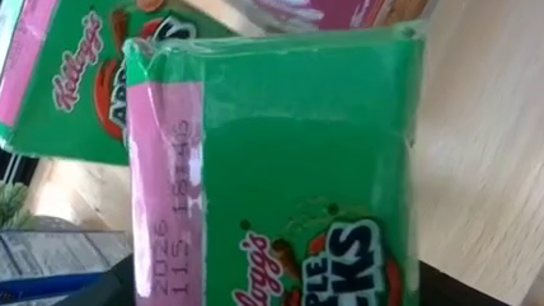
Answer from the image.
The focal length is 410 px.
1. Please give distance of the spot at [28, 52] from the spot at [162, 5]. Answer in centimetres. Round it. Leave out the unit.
5
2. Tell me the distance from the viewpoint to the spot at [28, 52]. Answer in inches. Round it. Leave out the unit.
5
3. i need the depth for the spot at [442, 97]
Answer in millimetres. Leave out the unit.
180
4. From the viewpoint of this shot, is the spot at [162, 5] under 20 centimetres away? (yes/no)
Yes.
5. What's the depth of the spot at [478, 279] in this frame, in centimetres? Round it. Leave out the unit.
16
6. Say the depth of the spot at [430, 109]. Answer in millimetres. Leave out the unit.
182
